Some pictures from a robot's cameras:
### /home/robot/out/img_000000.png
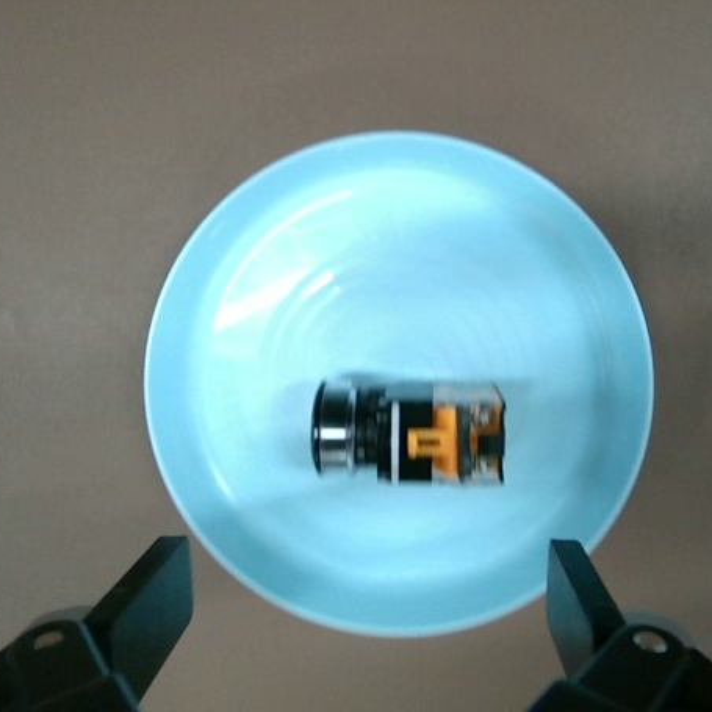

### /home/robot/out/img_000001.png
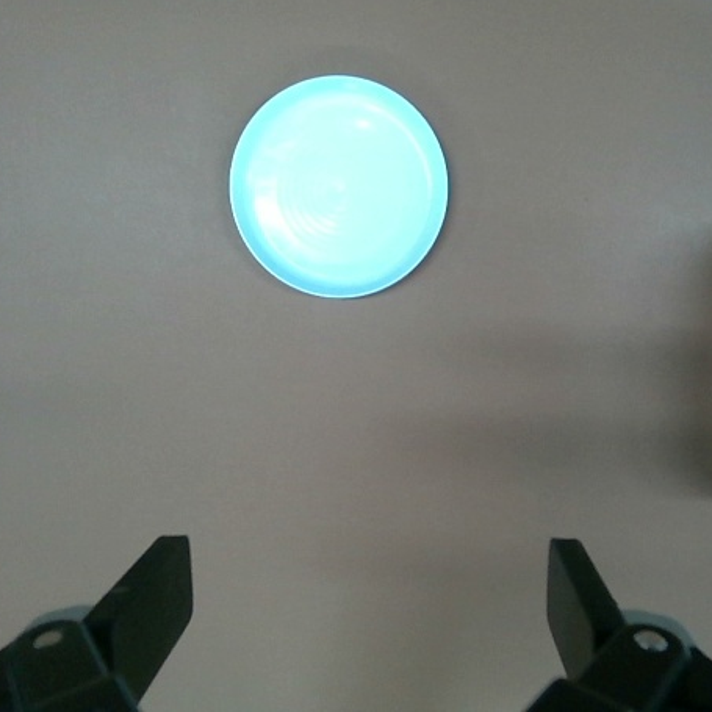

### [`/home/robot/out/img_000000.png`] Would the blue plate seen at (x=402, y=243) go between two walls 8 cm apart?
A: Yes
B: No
B

